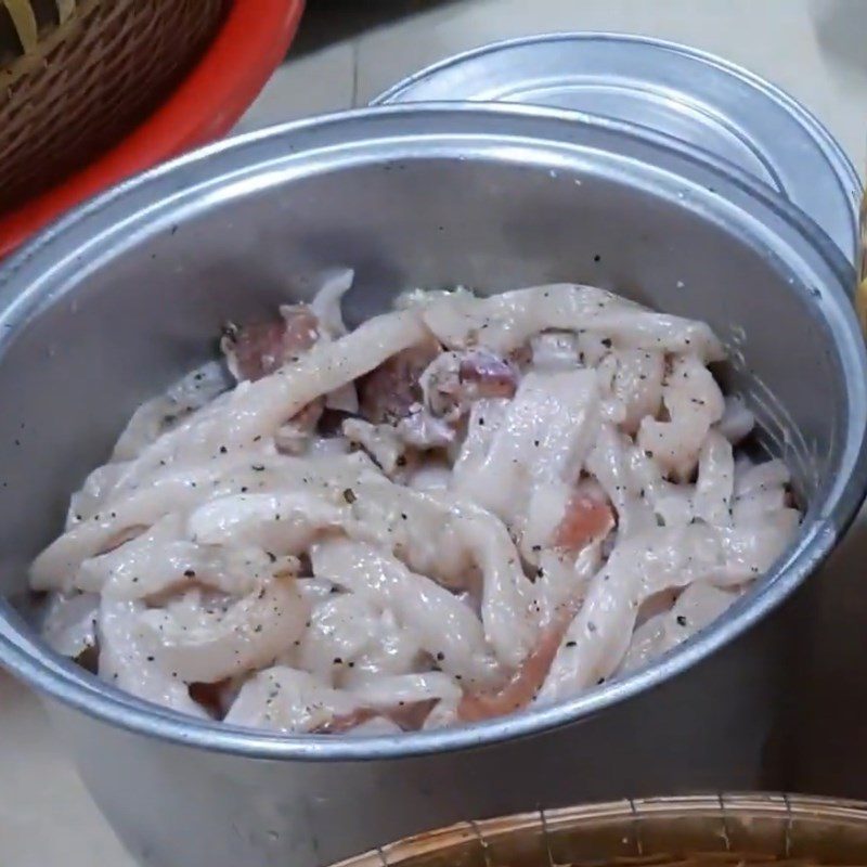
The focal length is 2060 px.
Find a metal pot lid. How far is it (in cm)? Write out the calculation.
Pixel: (663, 107)
Endpoints: (416, 73), (854, 172)
Size in pixels = sqrt((854 - 416)**2 + (172 - 73)**2) = 449 px
Physical size ~ 24.0 cm
Distance = focal length * physical size / size in pixels = 2060 * 24.0 / 449 = 110.1 cm
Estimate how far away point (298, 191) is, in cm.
94.3
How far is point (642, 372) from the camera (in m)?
0.91
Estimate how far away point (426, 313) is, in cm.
94.1
